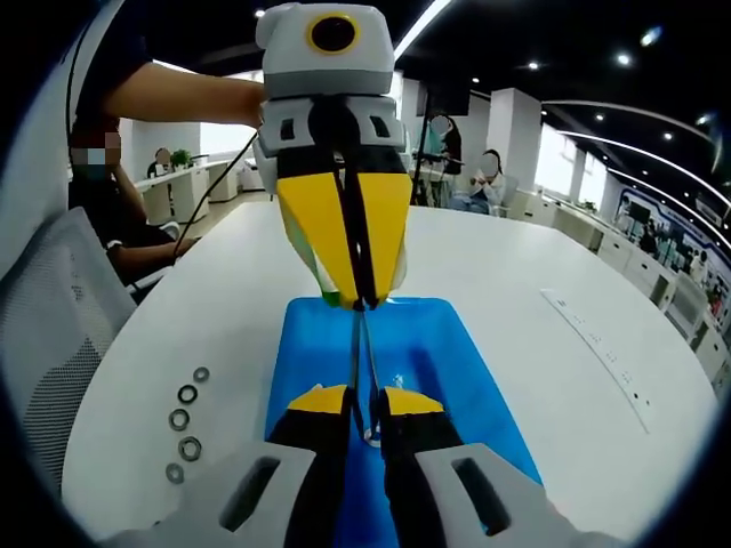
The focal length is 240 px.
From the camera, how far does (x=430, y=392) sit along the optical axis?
6.32 inches

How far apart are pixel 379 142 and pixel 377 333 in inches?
5.35

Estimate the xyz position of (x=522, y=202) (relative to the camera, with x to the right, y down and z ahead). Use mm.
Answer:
(2109, -1038, 2680)

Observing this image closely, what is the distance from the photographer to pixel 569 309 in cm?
27.4

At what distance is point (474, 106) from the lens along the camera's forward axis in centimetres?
332.6

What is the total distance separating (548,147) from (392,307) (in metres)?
5.488

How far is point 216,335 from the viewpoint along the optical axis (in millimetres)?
190

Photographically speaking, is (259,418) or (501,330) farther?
(501,330)

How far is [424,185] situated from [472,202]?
0.467 metres

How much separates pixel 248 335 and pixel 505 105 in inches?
177.59

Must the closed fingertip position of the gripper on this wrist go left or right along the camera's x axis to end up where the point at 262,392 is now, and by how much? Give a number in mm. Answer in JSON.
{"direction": "left", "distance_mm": 82}

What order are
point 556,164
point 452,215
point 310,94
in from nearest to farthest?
point 310,94
point 452,215
point 556,164

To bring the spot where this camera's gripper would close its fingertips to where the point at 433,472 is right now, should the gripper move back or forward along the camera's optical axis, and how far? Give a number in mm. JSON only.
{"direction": "back", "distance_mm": 78}

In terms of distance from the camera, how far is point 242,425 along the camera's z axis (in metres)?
0.124

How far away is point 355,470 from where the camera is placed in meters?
0.109

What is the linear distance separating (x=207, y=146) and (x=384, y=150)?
199.85 inches

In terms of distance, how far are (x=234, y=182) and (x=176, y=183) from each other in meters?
1.310

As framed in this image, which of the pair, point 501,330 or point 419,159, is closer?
point 501,330

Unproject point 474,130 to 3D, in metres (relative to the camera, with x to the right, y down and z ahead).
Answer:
(1.983, -2.751, 3.543)

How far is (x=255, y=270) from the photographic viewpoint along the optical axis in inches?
11.69

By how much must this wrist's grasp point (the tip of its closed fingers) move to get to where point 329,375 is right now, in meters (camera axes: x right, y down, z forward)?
(-0.033, 0.012, 0.047)

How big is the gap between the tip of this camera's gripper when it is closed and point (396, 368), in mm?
59

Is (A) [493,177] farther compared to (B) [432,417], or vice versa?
(A) [493,177]

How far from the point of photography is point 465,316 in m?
0.251

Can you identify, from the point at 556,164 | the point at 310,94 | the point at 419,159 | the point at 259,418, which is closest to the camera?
the point at 310,94

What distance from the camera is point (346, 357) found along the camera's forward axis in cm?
18.5

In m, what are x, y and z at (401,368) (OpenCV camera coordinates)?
(0.027, 0.071, 0.180)
